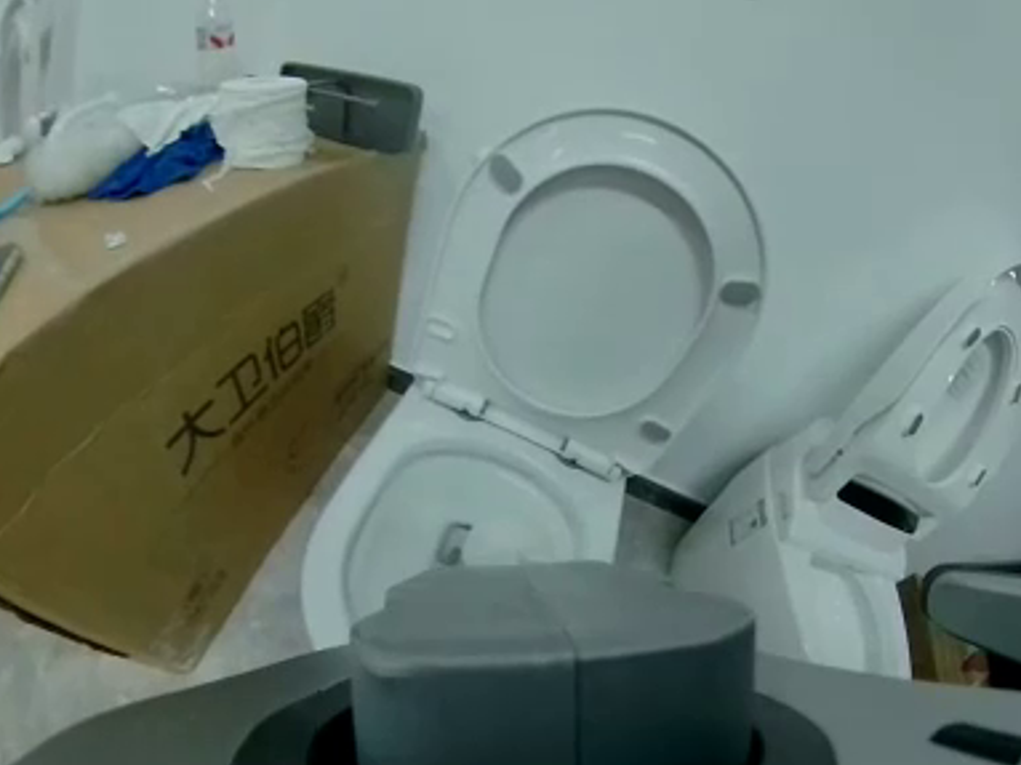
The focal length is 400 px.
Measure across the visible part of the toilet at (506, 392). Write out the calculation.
Physical span ≈ 35.0 cm
Edges: (414, 352), (656, 457)
Span in pixels = √((656 - 414)² + (457 - 352)²) = 264 px
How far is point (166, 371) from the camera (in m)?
0.314
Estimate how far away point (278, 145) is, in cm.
38.0
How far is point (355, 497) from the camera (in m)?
0.449
